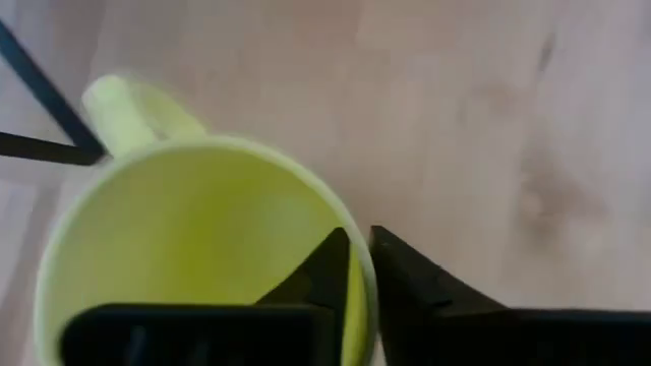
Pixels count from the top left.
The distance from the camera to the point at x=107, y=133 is 0.171 m.
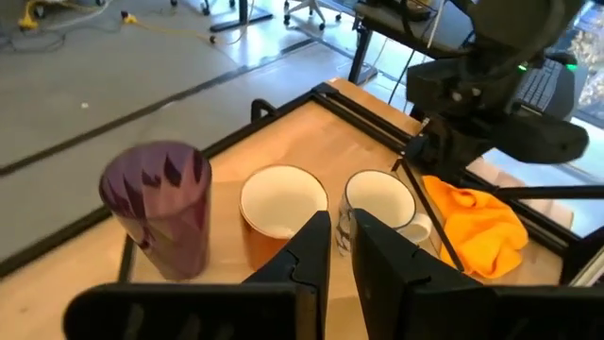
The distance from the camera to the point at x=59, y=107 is 1.902 m.
